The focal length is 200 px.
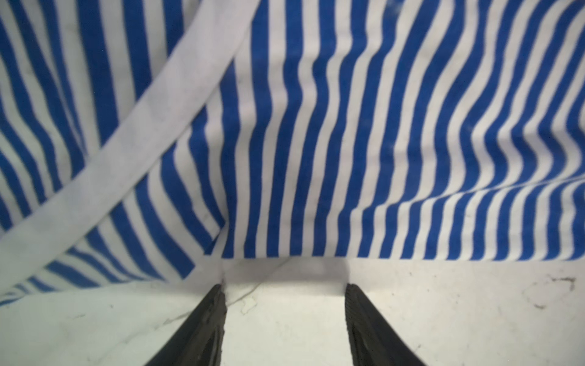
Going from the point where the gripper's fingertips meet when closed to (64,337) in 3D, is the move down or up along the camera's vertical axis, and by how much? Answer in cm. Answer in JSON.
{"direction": "down", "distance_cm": 2.5}

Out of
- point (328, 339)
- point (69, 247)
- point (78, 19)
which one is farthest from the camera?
point (328, 339)

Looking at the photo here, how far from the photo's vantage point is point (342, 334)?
0.351 feet

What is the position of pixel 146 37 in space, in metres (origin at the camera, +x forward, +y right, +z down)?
(0.065, -0.046, -0.043)

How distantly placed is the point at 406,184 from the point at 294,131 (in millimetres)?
48

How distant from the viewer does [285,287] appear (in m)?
0.097

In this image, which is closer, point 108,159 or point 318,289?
point 108,159

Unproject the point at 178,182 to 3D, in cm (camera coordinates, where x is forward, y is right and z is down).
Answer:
(7.8, -4.2, 0.1)

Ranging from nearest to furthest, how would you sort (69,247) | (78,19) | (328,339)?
(78,19)
(69,247)
(328,339)

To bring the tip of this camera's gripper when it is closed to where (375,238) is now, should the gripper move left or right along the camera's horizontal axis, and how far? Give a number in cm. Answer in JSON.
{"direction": "right", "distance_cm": 3.8}

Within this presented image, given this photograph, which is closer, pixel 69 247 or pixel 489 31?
pixel 489 31

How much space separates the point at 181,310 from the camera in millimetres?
100

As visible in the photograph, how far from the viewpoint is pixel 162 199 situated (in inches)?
3.14

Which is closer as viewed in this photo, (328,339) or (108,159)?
(108,159)

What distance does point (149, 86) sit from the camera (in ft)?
0.231

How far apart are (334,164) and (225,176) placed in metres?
0.043

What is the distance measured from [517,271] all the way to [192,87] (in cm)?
16.0

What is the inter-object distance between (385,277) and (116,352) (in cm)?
14.4

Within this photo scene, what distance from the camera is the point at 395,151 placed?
7.7 centimetres

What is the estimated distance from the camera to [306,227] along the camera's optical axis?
88 millimetres

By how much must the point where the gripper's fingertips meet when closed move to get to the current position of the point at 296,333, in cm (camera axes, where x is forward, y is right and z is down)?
(1.1, 0.4, 2.4)

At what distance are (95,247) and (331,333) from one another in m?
0.115

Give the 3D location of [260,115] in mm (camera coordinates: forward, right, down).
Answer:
(72, -10, -21)

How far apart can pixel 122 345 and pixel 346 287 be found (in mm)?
119

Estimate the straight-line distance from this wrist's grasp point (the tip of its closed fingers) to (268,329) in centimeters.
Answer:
2.5

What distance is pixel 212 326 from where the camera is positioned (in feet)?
0.238

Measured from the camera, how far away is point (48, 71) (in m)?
0.067
